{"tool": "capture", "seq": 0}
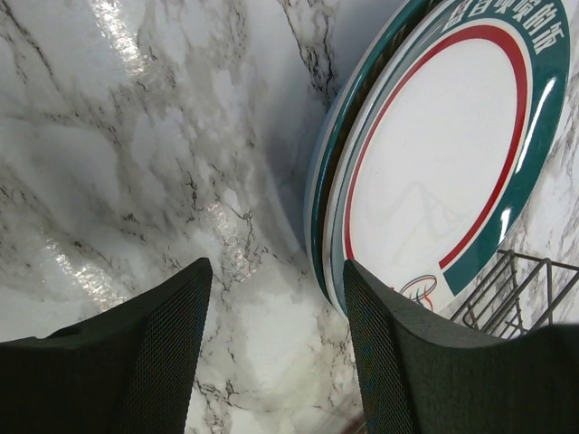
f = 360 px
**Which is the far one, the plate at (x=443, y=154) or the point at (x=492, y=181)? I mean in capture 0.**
The point at (x=492, y=181).

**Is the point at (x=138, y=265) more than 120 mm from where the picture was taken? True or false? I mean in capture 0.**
True.

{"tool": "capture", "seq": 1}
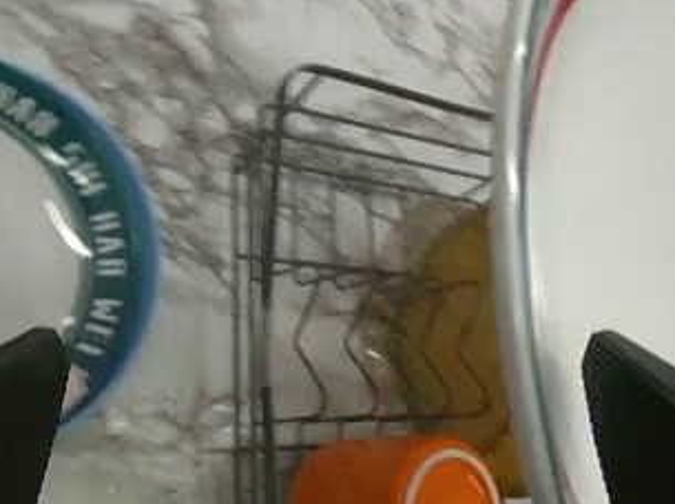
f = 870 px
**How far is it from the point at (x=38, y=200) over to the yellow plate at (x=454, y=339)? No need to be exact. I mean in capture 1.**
Approx. 263 mm.

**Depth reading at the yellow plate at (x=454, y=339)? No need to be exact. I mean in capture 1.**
Approx. 549 mm.

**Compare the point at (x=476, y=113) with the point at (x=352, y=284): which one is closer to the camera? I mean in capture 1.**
The point at (x=352, y=284).

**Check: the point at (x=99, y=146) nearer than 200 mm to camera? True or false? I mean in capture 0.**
True.

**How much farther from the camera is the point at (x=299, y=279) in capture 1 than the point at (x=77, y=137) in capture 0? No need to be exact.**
428 mm.

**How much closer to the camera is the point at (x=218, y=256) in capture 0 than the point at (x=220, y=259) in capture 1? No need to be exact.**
344 mm.

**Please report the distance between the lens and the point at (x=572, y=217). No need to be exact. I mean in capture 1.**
Approx. 183 mm.

